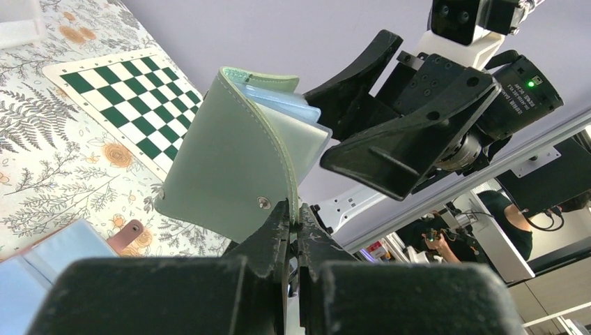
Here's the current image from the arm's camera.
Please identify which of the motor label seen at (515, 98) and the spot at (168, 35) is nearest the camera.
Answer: The motor label seen at (515, 98) is in front.
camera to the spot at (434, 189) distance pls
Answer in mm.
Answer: Estimated at 821 millimetres.
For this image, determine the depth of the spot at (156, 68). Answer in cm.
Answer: Looks like 69.0 centimetres.
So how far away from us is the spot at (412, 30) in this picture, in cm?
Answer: That's 69.2 centimetres.
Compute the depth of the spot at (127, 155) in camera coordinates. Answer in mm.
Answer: Estimated at 482 millimetres.
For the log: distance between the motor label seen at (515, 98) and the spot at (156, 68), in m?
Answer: My estimate is 0.697 metres.
